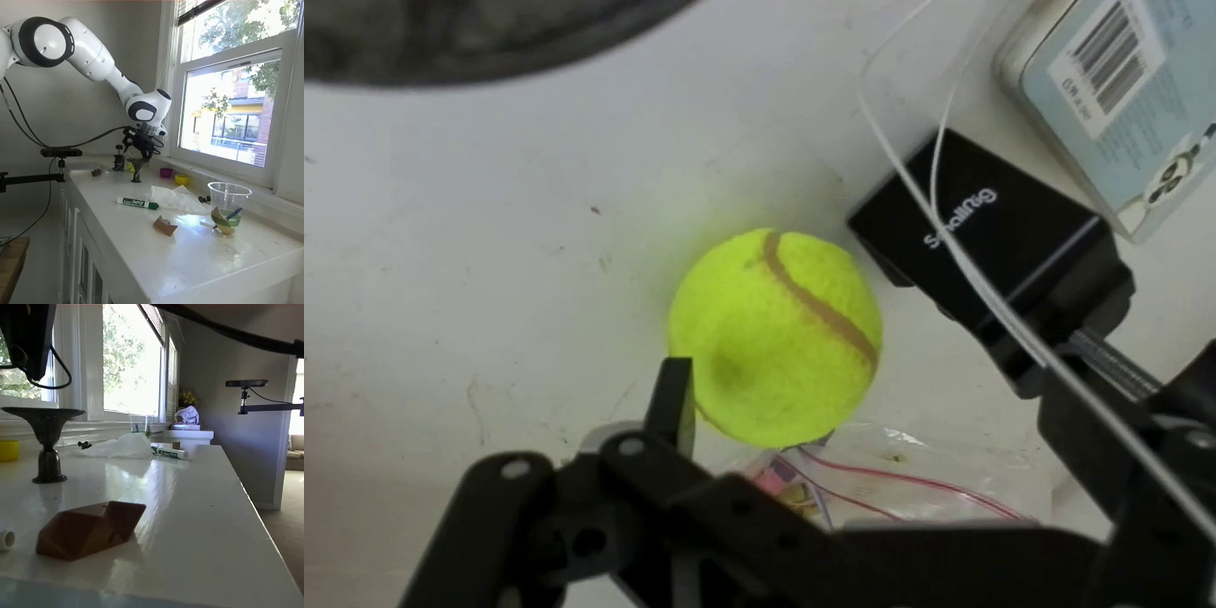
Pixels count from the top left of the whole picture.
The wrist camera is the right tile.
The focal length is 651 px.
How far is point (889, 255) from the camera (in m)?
0.207
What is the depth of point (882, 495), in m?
0.247
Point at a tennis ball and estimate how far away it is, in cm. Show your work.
Location: (775, 338)
Edge pixels: (728, 240), (827, 434)
Size in pixels = √((827 - 728)² + (434 - 240)²) = 218 px
Actual size ≈ 6.0 cm
Distance from the camera = focal length · actual size / size in pixels = 651 · 6.0 / 218 = 17.9 cm
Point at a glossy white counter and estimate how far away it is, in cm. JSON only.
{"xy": [488, 199], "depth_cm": 15.7}
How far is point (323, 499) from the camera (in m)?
0.186
